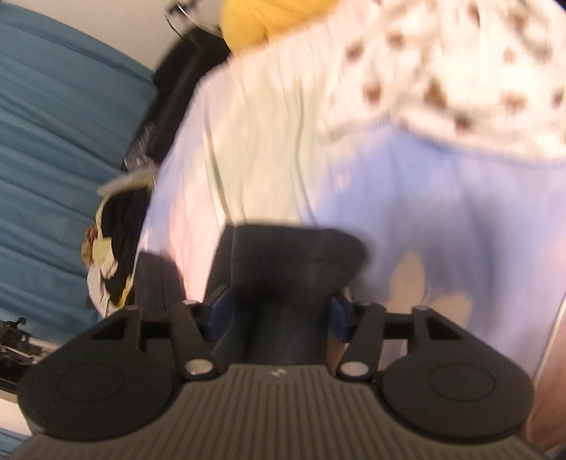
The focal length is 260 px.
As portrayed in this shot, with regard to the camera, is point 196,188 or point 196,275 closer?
point 196,275

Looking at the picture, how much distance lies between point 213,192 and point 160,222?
0.18 m

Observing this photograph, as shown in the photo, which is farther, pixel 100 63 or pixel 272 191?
pixel 100 63

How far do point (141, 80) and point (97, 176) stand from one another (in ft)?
2.32

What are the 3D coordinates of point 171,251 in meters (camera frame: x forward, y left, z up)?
(0.425, 0.184, -0.038)

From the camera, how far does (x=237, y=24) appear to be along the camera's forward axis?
0.51m

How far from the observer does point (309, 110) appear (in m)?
0.31

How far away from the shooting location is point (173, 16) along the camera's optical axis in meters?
0.88

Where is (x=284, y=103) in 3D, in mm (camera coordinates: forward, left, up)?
(340, -8, 177)

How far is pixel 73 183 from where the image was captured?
1.16m

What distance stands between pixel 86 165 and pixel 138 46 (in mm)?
773

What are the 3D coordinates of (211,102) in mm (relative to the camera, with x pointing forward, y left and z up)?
(501, 143, 269)

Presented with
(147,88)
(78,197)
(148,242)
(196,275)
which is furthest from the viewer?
(147,88)

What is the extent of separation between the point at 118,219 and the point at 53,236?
0.58 metres

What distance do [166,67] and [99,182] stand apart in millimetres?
772

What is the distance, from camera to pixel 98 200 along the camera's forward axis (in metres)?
1.29

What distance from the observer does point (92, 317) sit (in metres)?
1.25

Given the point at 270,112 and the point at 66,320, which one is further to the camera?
the point at 66,320

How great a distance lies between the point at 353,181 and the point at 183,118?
91.4 cm

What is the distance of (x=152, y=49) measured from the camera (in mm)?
1154

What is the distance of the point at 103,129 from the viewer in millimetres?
1263

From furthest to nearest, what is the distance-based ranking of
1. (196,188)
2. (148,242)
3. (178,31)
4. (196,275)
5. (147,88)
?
(147,88)
(178,31)
(148,242)
(196,188)
(196,275)

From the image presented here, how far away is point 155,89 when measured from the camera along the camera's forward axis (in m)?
1.38
